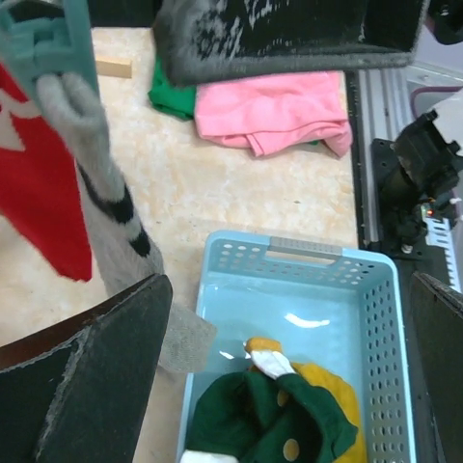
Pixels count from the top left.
**Question:** Horizontally speaking, is the teal clip right of the tool tip?
**Answer:** nope

**Question:** do i go right to grab the grey sock?
**Answer:** nope

**Question:** distance from camera to the teal clip?
**Answer:** approx. 8 centimeters

